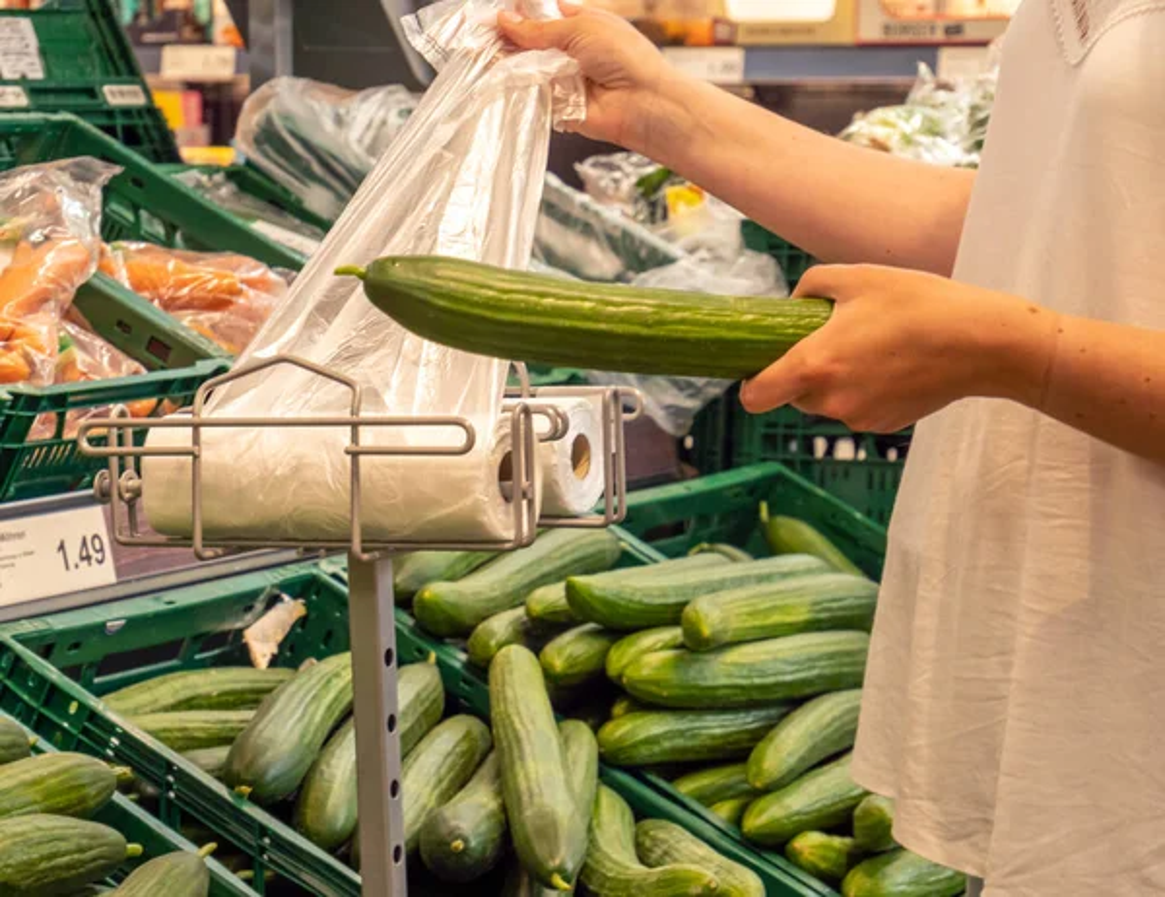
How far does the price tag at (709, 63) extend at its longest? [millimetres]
about 117 millimetres
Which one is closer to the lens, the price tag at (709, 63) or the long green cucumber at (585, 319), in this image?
the long green cucumber
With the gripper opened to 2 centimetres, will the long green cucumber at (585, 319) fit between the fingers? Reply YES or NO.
NO
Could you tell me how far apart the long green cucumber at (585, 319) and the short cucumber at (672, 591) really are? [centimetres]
about 80.4 centimetres
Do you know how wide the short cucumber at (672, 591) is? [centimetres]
about 4.6 centimetres
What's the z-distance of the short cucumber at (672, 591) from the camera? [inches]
about 93.9 inches
